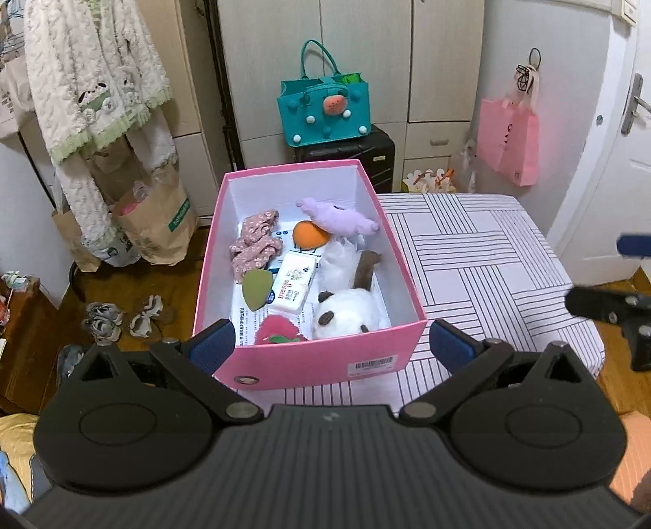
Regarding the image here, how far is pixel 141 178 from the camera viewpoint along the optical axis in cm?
104.1

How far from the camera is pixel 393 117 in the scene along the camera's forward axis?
3.725ft

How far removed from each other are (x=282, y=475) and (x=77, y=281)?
5.448ft

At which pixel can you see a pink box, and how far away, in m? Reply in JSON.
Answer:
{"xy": [325, 361], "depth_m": 0.254}

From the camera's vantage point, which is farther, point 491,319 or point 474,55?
point 474,55

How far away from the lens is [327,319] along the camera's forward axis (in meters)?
0.282

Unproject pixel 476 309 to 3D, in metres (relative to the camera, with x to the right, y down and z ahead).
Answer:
(0.196, 0.077, 0.363)

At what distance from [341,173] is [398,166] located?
96.8 cm

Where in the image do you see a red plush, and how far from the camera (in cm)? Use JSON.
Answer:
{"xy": [276, 333], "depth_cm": 29.8}

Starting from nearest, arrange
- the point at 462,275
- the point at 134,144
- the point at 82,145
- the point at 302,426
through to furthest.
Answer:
the point at 302,426
the point at 462,275
the point at 82,145
the point at 134,144

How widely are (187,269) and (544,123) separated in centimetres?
153.9

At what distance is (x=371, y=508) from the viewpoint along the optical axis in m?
0.031

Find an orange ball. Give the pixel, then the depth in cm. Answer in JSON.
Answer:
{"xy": [309, 235], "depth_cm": 40.2}

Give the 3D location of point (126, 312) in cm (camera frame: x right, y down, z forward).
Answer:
(-88.8, 26.8, 110.4)

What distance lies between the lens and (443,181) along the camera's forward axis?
4.199ft

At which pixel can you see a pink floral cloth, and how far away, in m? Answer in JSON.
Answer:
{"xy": [254, 243], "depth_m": 0.378}

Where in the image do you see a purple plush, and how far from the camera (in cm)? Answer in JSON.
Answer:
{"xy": [337, 217], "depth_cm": 37.6}

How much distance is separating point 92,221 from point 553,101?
1484 mm

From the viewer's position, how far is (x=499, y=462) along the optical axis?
0.115ft

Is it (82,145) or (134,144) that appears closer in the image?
(82,145)

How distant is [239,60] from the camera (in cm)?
85.5

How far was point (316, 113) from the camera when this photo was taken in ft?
2.915

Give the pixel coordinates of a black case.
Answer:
(354, 154)
